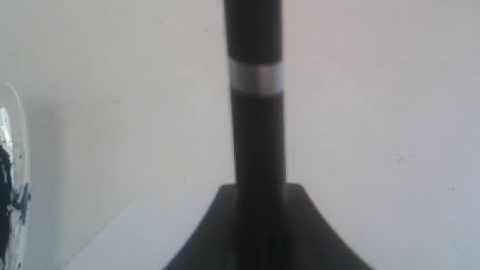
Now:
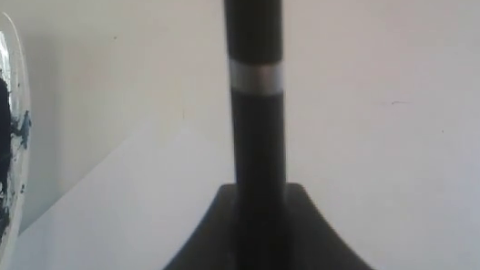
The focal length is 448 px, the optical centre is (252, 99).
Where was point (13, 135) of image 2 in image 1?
[13, 209]
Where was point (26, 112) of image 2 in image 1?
[26, 185]
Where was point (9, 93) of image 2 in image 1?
[11, 164]
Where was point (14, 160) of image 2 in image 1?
[12, 235]
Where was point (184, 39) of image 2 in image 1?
[185, 100]
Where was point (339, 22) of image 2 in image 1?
[342, 76]
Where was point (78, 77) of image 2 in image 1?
[80, 144]
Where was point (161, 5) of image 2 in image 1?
[163, 66]
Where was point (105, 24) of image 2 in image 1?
[108, 88]
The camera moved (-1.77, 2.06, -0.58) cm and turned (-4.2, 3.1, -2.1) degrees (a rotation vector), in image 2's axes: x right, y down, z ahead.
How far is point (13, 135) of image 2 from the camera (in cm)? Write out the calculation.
Match in image 1: (13, 209)
Lens distortion: small
Without the rotation = (13, 209) rotated by (4.2, -3.1, 2.1) degrees = (-19, 168)
Shift in y = 168 - 135 = 33 px
Pixels from centre = 168 - 99 = 69 px
Depth = (focal length * move down - pixels from centre * move ahead) / shift = (448 * 2.06 - 69 * (-0.58)) / 33 = (922.88 - (-40.02)) / 33 = 962.9 / 33 = 29.2 cm
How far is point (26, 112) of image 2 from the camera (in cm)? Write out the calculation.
Match in image 1: (26, 185)
Lens distortion: small
Without the rotation = (26, 185) rotated by (4.2, -3.1, 2.1) degrees = (-5, 144)
Shift in y = 144 - 112 = 32 px
Pixels from centre = 144 - 99 = 45 px
Depth = (focal length * move down - pixels from centre * move ahead) / shift = (448 * 2.06 - 45 * (-0.58)) / 32 = (922.88 - (-26.1)) / 32 = 948.98 / 32 = 29.7 cm
